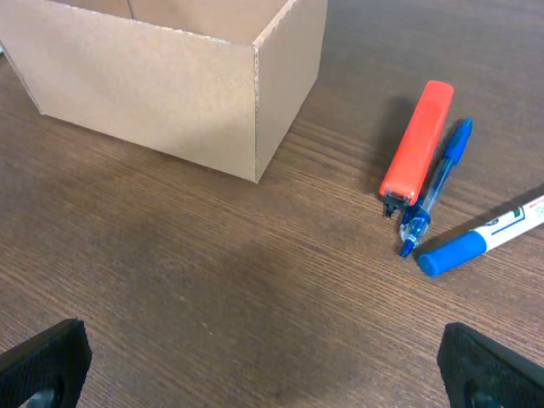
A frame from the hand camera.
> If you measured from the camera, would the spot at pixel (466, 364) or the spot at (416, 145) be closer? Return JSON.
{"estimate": "spot at pixel (466, 364)"}
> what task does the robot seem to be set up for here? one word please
tidying
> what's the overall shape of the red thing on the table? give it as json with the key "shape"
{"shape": "long rectangle"}
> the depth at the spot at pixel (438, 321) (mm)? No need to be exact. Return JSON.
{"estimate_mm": 204}
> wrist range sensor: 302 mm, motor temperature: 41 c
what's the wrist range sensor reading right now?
302 mm
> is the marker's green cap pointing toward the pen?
the marker's cap is actually blue, not green.
